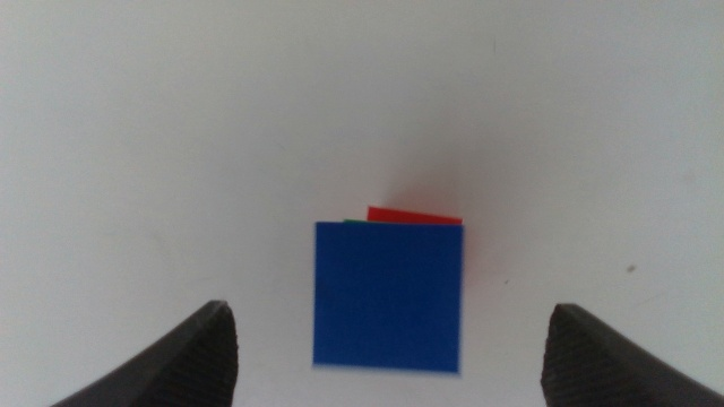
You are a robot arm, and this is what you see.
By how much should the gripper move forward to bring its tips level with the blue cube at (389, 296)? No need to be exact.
Still 6 cm.
